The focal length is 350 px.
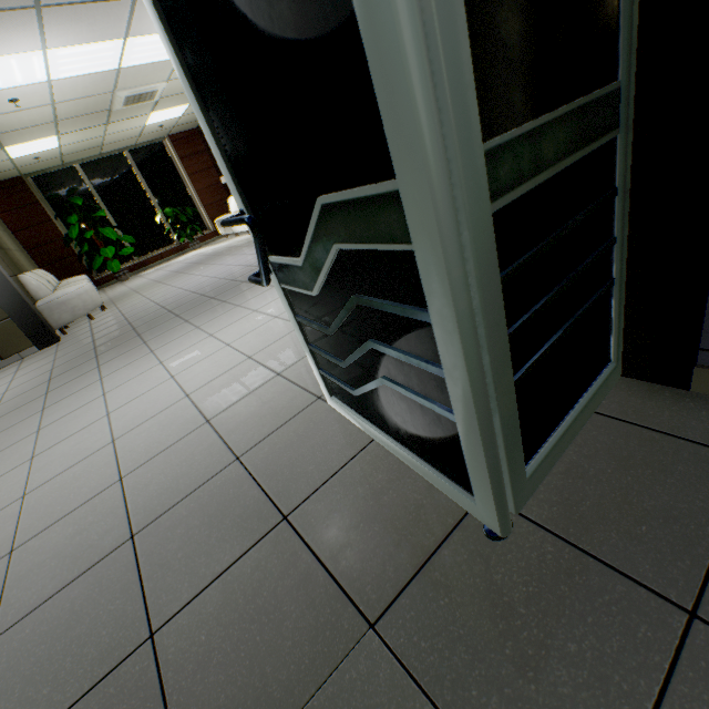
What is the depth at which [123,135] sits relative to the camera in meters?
9.30

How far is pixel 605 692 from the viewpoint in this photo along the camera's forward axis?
70cm

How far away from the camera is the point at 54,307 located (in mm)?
5922

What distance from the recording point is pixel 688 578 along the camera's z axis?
80 centimetres

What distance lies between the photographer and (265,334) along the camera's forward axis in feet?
9.82

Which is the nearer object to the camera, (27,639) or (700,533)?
(700,533)

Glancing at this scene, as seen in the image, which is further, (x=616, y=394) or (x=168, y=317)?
(x=168, y=317)

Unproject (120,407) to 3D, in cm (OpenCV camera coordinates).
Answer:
(-177, 40, 267)

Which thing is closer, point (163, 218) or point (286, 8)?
point (286, 8)

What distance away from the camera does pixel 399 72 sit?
49 centimetres

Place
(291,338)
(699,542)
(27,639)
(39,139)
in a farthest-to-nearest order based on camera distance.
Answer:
(39,139) → (291,338) → (27,639) → (699,542)

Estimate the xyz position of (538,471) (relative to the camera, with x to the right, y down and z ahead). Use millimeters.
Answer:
(557, 353, 1071)

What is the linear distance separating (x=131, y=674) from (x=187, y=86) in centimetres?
177

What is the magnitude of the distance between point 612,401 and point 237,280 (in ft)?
16.3

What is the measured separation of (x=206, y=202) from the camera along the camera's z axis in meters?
12.2

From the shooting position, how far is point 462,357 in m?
0.71

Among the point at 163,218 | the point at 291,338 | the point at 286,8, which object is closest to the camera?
the point at 286,8

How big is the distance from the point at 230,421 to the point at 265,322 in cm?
141

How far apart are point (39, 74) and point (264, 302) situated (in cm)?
490

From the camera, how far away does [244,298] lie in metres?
4.24

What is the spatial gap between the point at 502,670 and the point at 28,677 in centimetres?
142

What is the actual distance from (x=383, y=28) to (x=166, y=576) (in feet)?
5.28

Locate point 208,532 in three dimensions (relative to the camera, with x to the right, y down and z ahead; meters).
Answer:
(-0.56, 0.68, 1.36)
